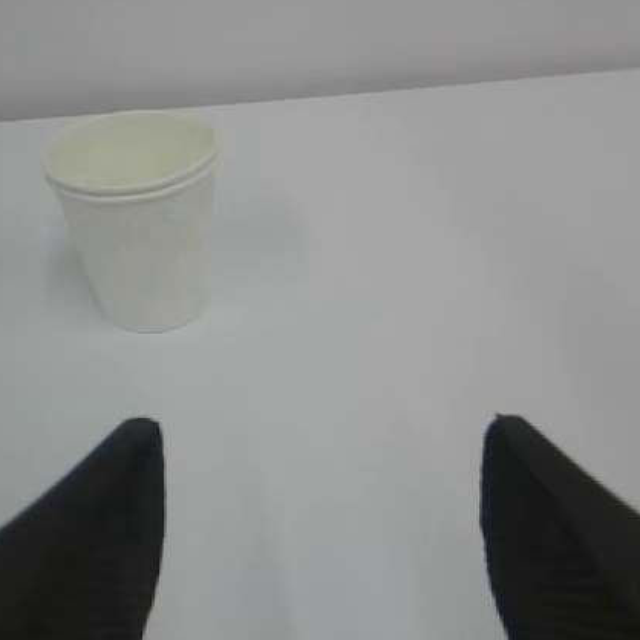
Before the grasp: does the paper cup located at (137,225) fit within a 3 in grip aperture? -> Yes.
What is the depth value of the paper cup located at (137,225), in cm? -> 31.0 cm.
